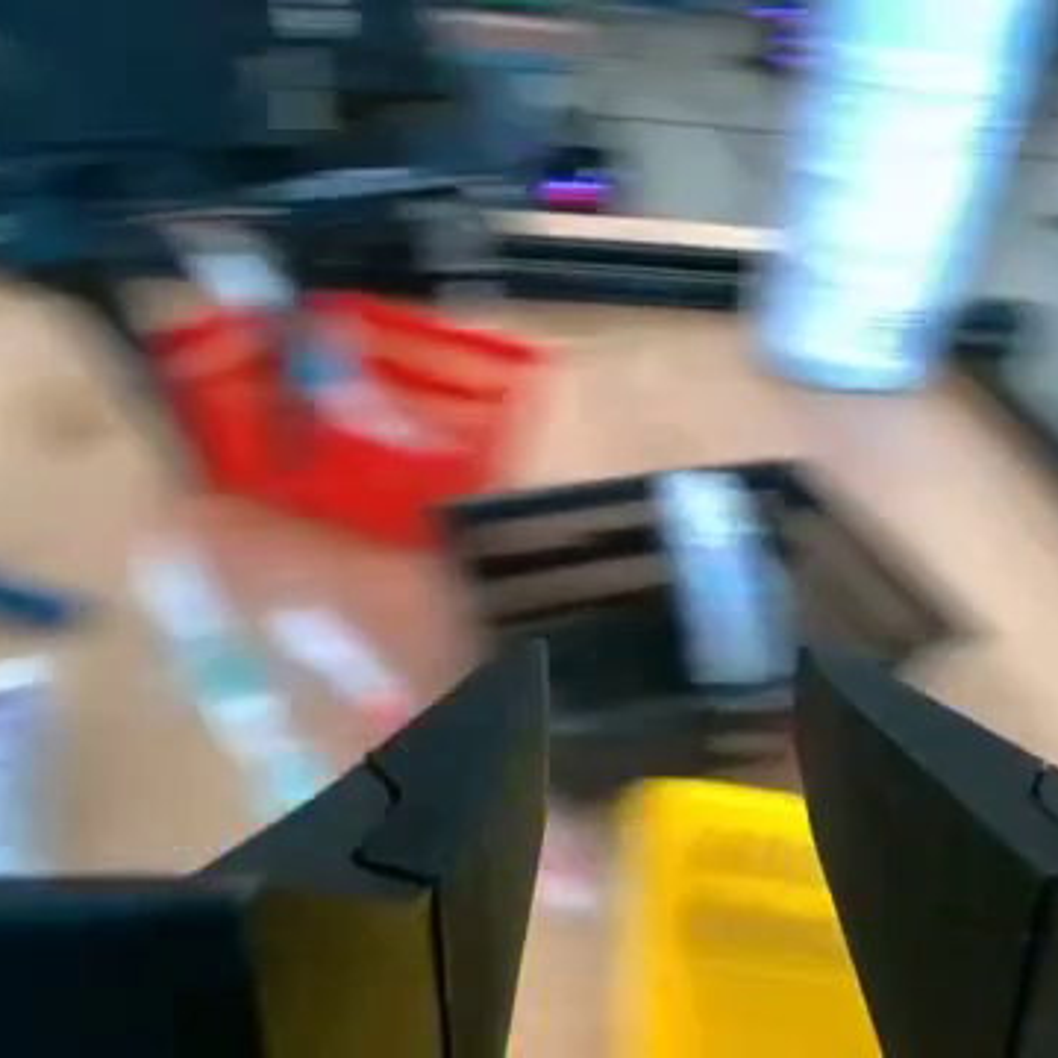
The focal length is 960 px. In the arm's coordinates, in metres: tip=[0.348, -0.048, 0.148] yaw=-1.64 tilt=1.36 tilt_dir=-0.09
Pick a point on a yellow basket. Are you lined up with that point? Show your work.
Yellow basket: at (736, 983)
Where the gripper would land, going straight down: below the picture
Gap right in the picture ≈ 0.044 m
Gap up in the picture ≈ 0.064 m
Picture right, in the arm's axes = (cos(yaw), sin(yaw)) = (cos(-1.64), sin(-1.64)) = (-0.069, -0.998)
Picture up, in the arm's axes = (-sin(yaw), cos(yaw)) = (0.998, -0.069)
Move = gap right × picture right + gap up × picture up = 0.044 × (-0.069, -0.998) + 0.064 × (0.998, -0.069) = (0.061, -0.048) m
Goal = tip + move = (0.348, -0.048) + (0.061, -0.048) = (0.409, -0.096) m
Length of the move = √(0.061² + (-0.048)²) = 0.078 m
Lined up (within 0.02 m)? 0.078 ≥ 0.02, so no
